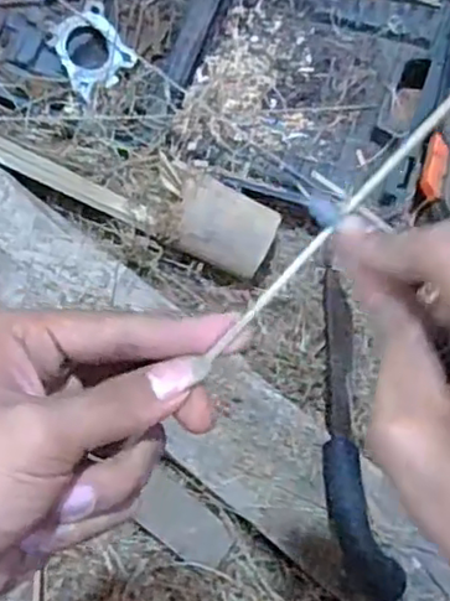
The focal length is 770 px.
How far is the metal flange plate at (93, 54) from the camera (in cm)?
87.3
